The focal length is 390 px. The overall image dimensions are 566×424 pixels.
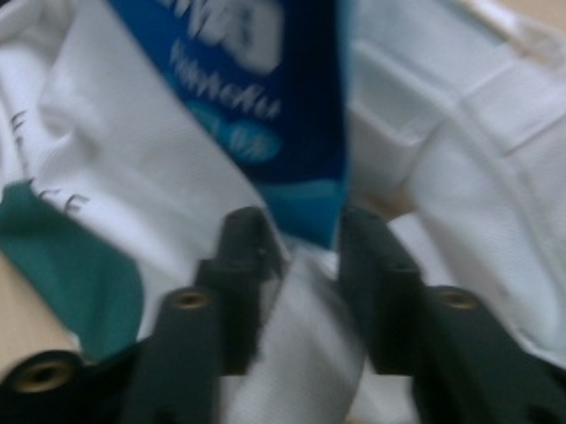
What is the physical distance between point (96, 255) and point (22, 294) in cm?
4.8

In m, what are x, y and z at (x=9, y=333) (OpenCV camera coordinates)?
(-0.131, 0.058, 0.176)

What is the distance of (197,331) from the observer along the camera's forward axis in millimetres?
60

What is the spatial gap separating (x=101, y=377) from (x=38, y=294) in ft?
0.527

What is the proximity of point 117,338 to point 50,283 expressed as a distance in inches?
1.79

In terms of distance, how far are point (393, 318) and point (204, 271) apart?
1.50 inches

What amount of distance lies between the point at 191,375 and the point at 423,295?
0.043 meters

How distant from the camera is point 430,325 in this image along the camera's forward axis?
65mm

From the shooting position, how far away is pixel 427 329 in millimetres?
66

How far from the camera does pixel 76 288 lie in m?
0.180

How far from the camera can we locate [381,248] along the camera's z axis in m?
0.082

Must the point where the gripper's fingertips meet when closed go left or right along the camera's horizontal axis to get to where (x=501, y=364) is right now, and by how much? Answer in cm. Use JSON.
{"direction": "right", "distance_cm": 2.7}

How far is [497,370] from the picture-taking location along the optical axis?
53 millimetres

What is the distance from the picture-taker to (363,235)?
0.289 feet

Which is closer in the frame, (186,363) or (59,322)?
(186,363)

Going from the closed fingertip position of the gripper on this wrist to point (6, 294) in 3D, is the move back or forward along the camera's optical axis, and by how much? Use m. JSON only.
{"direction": "forward", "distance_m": 0.073}

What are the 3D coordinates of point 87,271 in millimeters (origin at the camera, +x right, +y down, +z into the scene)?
(-94, 29, 180)

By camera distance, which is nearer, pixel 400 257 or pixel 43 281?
pixel 400 257

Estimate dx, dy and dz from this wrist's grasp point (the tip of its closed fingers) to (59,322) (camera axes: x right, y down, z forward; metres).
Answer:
(-0.111, 0.047, 0.067)

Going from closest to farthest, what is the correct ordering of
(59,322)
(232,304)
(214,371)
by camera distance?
(214,371) < (232,304) < (59,322)

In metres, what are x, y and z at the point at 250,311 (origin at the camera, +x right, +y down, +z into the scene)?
(-0.006, 0.019, 0.074)

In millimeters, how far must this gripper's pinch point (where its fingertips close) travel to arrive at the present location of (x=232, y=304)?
43

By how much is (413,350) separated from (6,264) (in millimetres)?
209

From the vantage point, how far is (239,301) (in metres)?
0.074

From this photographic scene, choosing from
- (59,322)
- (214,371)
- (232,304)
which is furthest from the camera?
(59,322)

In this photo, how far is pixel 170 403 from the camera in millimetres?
47

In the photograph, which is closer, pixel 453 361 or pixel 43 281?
pixel 453 361
